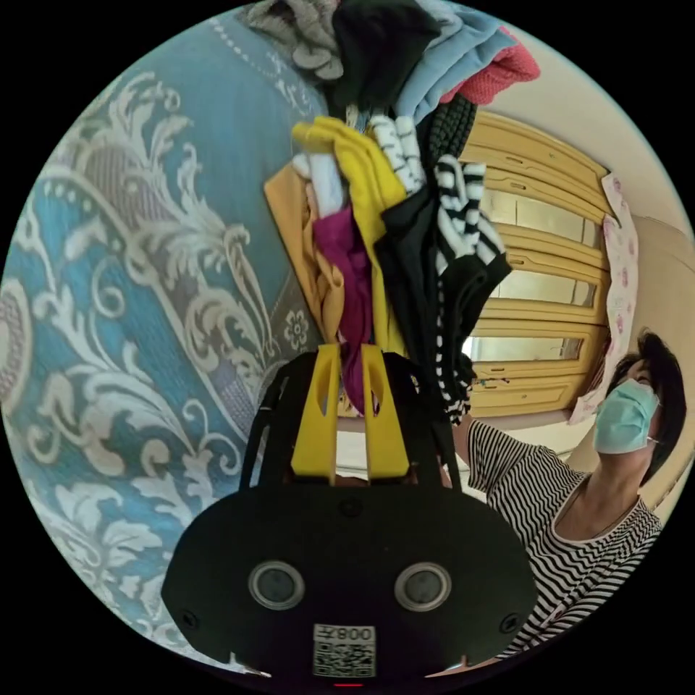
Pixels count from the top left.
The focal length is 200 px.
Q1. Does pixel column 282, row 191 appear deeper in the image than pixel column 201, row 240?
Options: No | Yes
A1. Yes

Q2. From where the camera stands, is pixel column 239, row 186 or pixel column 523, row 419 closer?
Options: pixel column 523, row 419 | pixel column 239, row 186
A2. pixel column 239, row 186

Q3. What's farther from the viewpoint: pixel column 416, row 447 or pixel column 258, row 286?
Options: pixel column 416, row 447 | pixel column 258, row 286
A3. pixel column 258, row 286

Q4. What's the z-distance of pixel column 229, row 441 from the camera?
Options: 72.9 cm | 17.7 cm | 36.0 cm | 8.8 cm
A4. 8.8 cm

